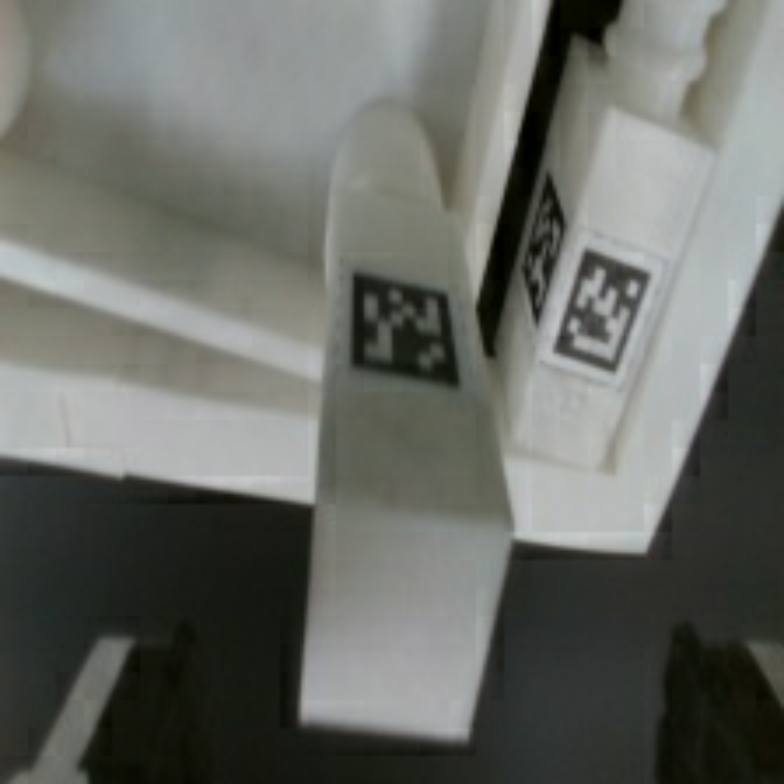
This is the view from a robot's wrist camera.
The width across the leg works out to 31 mm.
